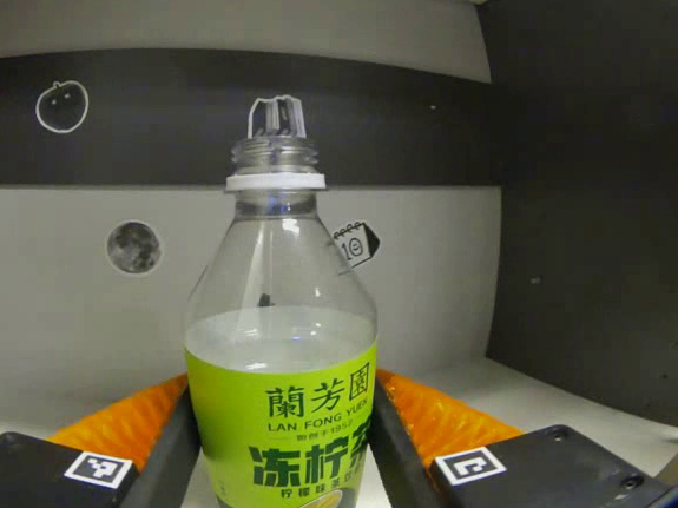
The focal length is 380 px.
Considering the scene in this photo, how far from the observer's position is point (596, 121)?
9.29 inches

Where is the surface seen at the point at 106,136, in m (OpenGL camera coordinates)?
(-0.162, 0.090, -0.215)

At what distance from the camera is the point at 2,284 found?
20.4cm

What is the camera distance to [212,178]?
0.818ft

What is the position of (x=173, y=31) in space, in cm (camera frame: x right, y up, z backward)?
(-12.1, 19.0, -21.8)

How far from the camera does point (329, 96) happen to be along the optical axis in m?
0.272

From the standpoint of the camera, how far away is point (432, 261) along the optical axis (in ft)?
1.094

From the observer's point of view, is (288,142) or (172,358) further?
(172,358)

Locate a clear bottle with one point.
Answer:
(282, 426)

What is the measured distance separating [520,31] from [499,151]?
0.464 feet

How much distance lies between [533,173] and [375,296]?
0.192 meters

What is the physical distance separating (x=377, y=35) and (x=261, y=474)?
351mm

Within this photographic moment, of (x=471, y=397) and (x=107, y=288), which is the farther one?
(x=471, y=397)

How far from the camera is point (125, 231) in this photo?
0.233 meters

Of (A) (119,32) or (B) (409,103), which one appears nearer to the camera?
(A) (119,32)

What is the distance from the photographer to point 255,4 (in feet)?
0.778

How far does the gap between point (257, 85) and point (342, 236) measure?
0.484ft

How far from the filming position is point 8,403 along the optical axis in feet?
0.678
